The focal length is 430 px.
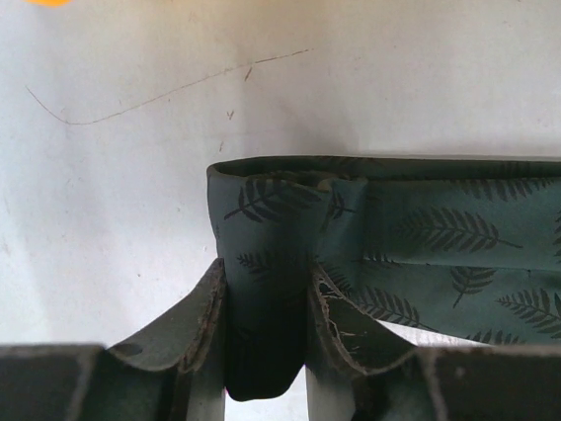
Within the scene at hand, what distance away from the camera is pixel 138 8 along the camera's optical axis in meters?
0.20

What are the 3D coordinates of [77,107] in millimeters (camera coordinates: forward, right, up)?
(226, -109, 55)

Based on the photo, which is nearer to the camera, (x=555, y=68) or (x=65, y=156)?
(x=555, y=68)

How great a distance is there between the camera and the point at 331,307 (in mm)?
99

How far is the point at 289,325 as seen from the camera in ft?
0.39

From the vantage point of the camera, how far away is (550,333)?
153mm

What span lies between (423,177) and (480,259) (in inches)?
1.45

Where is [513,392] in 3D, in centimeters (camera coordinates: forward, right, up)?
(3.2, 1.8, -1.4)

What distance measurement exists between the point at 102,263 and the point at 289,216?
171 millimetres

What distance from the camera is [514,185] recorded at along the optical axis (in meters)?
0.15

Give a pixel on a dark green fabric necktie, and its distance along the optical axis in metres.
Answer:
(488, 250), 0.154 metres

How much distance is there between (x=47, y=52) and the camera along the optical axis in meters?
0.23

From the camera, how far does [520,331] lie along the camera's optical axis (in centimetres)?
15.8

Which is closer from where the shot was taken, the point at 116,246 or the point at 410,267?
the point at 410,267

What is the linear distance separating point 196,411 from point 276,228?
0.05 m

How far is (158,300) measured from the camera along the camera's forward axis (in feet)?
0.76

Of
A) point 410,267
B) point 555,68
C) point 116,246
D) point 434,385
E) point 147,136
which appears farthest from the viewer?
point 116,246

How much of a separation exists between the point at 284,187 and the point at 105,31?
156 millimetres
